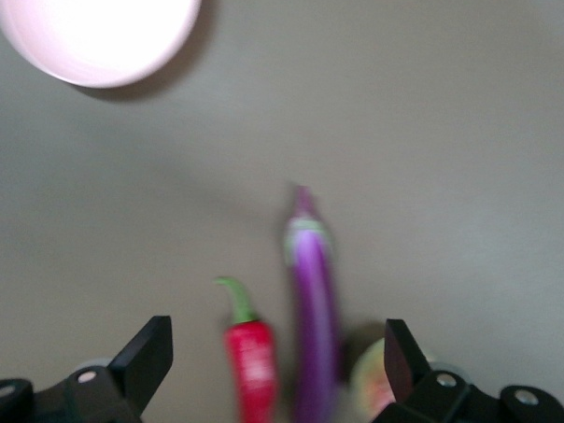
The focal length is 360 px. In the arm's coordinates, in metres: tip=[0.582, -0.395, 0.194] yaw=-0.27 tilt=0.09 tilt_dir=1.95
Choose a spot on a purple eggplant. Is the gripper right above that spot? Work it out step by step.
Purple eggplant: at (308, 250)
Spot straight below the gripper: (300, 268)
Gap right in the image ≈ 0.008 m
Gap up in the image ≈ 0.017 m
Image right, in the arm's axes = (cos(yaw), sin(yaw)) = (cos(-0.27), sin(-0.27)) = (0.964, -0.267)
Image up, in the arm's axes = (-sin(yaw), cos(yaw)) = (0.267, 0.964)
Move = gap right × image right + gap up × image up = 0.008 × (0.964, -0.267) + 0.017 × (0.267, 0.964) = (0.012, 0.014) m
New position = tip + move = (0.582, -0.395) + (0.012, 0.014) = (0.594, -0.381) m
Length of the move = √(0.012² + 0.014²) = 0.018 m
Lined up (within 0.02 m)? 0.018 < 0.02, so yes
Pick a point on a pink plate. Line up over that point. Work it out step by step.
Pink plate: at (100, 31)
Spot straight below the gripper: (300, 268)
Gap right in the image ≈ -0.196 m
Gap up in the image ≈ 0.231 m
Image right, in the arm's axes = (cos(yaw), sin(yaw)) = (cos(-0.27), sin(-0.27)) = (0.964, -0.267)
Image up, in the arm's axes = (-sin(yaw), cos(yaw)) = (0.267, 0.964)
Move = gap right × image right + gap up × image up = -0.196 × (0.964, -0.267) + 0.231 × (0.267, 0.964) = (-0.127, 0.275) m
New position = tip + move = (0.582, -0.395) + (-0.127, 0.275) = (0.455, -0.120) m
Length of the move = √((-0.127)² + 0.275²) = 0.303 m
Already lined up (within 0.02 m)? 0.303 ≥ 0.02, so no
